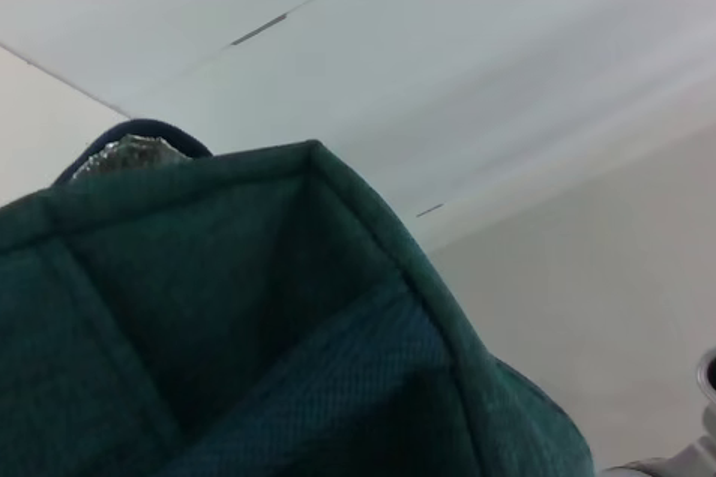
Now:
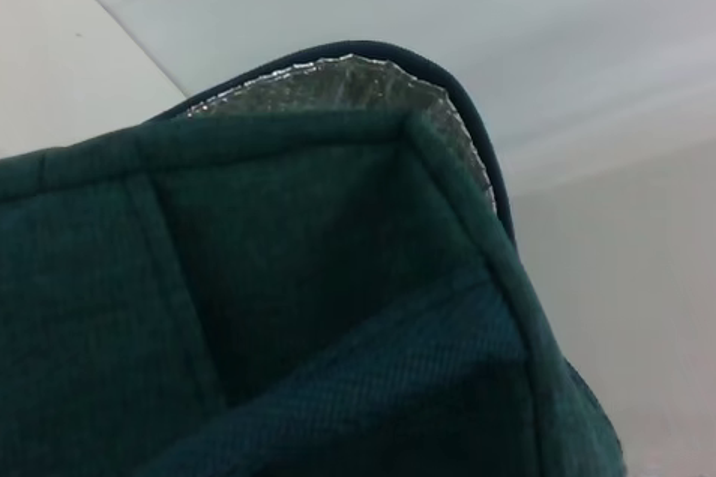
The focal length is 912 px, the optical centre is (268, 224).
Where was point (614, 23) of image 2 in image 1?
[617, 12]
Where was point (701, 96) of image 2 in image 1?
out of view
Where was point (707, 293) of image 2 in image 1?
out of view
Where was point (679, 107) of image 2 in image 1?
[715, 71]
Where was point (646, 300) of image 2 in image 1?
out of view
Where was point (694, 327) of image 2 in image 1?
out of view
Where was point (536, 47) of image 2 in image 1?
[542, 48]
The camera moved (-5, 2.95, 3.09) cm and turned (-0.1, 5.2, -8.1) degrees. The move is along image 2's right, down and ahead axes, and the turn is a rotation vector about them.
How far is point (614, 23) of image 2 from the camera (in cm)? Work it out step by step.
Same point in image 1: (617, 12)
Lens distortion: small
With the camera's turn undone = (617, 12) rotated by (0.1, -5.2, 8.1) degrees = (551, 61)
Shift in x = 551 − 614 = -63 px
Pixels from centre = 551 − 268 = 283 px
Depth = (focal length × move right − pixels from centre × move ahead) ÷ shift = (912 × (-5) − 283 × 3.09) ÷ (-63) = (-4560 − 874.47) ÷ (-63) = -5434.47 ÷ (-63) = 86.3 cm
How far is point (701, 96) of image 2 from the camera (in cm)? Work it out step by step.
Same point in image 1: out of view, so can't triangulate
Depth by eye ≈ 120.5 cm
